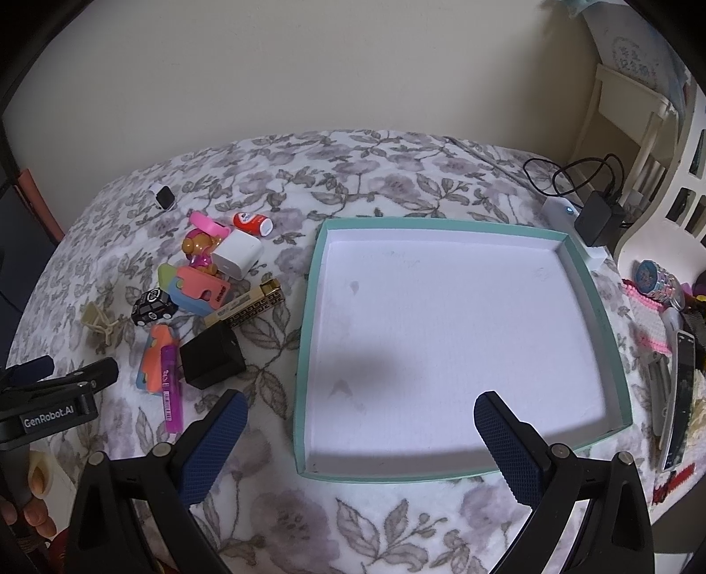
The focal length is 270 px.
Looking at this photo, would you say point (x=455, y=293) is nearer to the camera than point (x=528, y=151)?
1. Yes
2. No
1.
For the log: distance between point (x=124, y=283) and point (x=484, y=177)?
1. 56.4 centimetres
2. 108.6 centimetres
1.
How much is the distance from point (x=528, y=151) to point (x=283, y=252)?
1. 115.9 centimetres
2. 56.5 centimetres
3. 80.9 centimetres
2.
Work out which of point (x=446, y=329) and point (x=484, y=177) is closer to the camera.
1. point (x=446, y=329)
2. point (x=484, y=177)
1.
Is it point (x=124, y=283) or point (x=571, y=329) that's closer to the camera?
1. point (x=571, y=329)
2. point (x=124, y=283)
1.
Looking at this photo, what's the depth of point (x=283, y=252)?
1. 46.4 centimetres
2. 72.8 centimetres
3. 29.6 centimetres
3.
